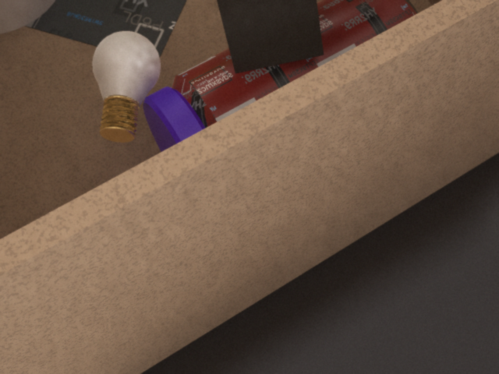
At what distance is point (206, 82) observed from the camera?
0.318 m

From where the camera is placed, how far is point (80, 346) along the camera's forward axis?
0.249m

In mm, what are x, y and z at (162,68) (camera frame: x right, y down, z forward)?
(-50, -68, 399)

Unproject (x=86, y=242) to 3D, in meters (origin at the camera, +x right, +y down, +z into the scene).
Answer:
(-0.043, 0.015, 0.185)

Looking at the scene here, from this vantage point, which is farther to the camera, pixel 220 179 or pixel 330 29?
pixel 330 29

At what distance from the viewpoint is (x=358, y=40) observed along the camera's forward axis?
32.8 centimetres

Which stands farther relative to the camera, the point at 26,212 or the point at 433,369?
the point at 26,212

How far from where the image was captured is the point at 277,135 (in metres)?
0.198

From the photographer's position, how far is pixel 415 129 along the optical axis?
265mm

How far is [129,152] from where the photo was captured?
1.233ft

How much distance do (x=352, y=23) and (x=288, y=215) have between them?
4.61 inches

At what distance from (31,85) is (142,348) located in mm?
178

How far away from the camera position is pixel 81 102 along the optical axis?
389mm

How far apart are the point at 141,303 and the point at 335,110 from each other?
0.100 m

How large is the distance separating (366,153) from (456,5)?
0.066 meters

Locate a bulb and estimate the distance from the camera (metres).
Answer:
(124, 81), 0.320 metres

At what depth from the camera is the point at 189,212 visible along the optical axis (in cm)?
20.7
